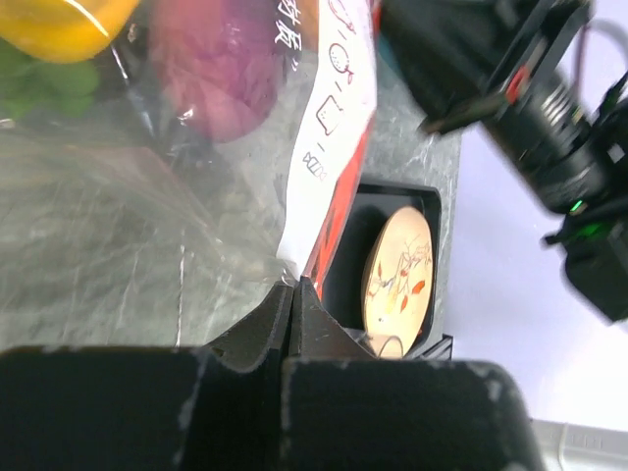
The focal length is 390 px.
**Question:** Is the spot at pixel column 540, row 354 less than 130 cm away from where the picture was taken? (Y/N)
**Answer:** Y

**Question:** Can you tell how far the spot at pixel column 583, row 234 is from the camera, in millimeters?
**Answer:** It's roughly 260 mm from the lens.

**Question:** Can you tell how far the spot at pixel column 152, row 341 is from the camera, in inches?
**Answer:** Maybe 9.8 in.

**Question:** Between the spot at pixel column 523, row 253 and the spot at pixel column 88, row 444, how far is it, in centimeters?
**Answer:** ~79.2 cm

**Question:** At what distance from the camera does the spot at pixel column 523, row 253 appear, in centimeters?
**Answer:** It's roughly 70.7 cm from the lens.

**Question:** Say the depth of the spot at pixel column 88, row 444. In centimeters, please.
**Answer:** The depth is 2.9 cm.

